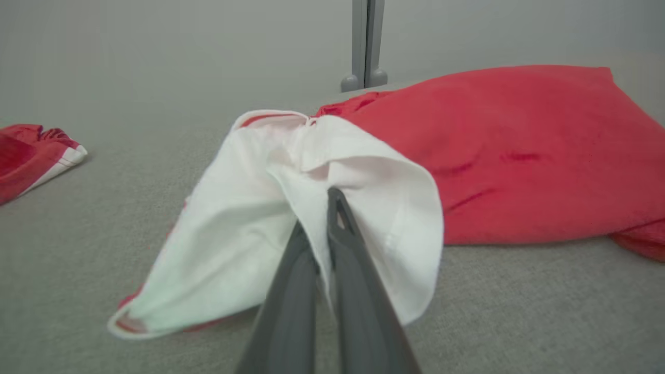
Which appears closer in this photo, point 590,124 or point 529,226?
point 529,226

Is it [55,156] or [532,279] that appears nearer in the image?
[532,279]

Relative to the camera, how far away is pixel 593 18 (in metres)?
0.576

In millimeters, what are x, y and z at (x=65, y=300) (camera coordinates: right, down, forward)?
(-156, 71, 139)

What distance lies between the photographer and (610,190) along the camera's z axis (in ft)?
0.465

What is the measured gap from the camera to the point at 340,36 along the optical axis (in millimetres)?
503

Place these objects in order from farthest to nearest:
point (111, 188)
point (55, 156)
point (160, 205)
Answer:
1. point (55, 156)
2. point (111, 188)
3. point (160, 205)

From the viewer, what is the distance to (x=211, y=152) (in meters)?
0.229

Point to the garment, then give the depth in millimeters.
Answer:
[520, 150], 168 millimeters

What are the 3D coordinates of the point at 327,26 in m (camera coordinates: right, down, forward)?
(-0.008, -0.295, 0.484)

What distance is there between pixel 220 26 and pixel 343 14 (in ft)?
0.740

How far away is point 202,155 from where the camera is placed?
228 mm

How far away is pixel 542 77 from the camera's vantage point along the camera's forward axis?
199mm

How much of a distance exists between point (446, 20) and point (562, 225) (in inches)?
21.54

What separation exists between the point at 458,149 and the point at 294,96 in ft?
1.542

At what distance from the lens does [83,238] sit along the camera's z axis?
0.559 feet

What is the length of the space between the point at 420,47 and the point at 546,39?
338 millimetres

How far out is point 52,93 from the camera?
451 millimetres
